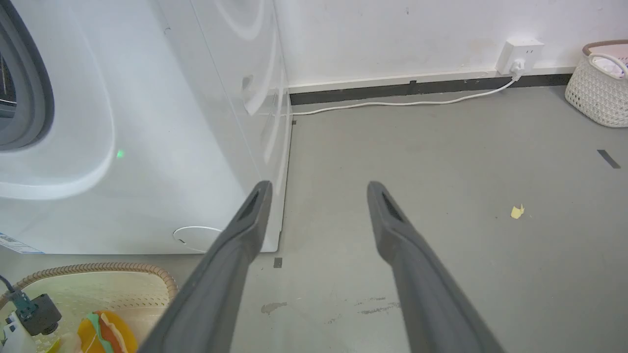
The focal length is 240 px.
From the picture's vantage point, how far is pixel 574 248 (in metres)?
0.428

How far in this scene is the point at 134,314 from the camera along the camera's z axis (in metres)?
0.419

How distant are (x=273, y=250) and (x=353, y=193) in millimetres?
228

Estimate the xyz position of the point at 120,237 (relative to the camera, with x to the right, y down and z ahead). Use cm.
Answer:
(-34.2, 11.6, 42.0)

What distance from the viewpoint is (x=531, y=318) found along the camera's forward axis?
0.369 meters

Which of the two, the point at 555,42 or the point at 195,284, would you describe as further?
the point at 555,42

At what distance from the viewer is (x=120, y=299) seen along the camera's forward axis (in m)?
0.401

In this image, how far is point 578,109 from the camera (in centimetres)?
66.0

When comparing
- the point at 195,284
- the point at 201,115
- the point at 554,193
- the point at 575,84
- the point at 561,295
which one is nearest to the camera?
the point at 195,284

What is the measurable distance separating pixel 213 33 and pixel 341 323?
452mm

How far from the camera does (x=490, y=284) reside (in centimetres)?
41.1

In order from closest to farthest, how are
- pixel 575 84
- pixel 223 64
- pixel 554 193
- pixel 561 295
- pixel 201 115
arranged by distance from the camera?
pixel 201 115 < pixel 223 64 < pixel 561 295 < pixel 554 193 < pixel 575 84

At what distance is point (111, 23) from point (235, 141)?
5.63 inches

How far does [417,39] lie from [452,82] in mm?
185

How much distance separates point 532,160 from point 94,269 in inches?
35.77

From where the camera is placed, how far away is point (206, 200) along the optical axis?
1.064ft

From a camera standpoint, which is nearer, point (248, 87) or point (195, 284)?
point (195, 284)

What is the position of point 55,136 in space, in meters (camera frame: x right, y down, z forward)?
(-0.299, -0.043, 0.269)

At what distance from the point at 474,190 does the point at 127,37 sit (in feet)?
2.092

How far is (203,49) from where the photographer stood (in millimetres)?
215

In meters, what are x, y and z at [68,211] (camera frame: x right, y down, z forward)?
(-0.373, 0.059, 0.355)

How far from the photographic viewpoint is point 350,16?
619 millimetres
